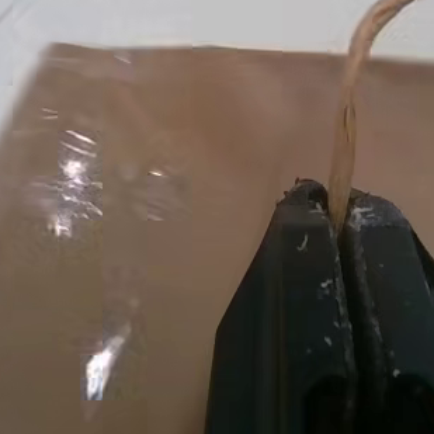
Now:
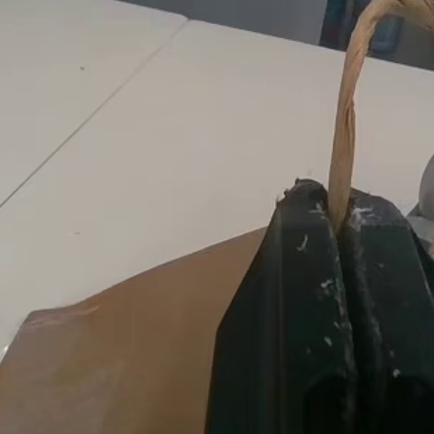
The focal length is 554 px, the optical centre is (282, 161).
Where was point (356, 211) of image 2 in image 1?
on the gripper
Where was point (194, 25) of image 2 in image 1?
out of view
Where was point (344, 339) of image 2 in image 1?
on the gripper
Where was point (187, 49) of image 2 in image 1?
out of view
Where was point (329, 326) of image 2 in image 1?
on the gripper
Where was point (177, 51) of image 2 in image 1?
out of view
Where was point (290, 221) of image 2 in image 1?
on the gripper
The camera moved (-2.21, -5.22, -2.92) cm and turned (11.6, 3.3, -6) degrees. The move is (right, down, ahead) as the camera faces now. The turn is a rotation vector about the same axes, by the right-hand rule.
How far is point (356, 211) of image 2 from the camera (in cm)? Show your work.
In image 1: it moves with the camera, so can't triangulate
Estimated depth ≈ 7.8 cm
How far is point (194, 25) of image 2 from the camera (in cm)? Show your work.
In image 1: out of view, so can't triangulate
Estimated depth ≈ 67.2 cm
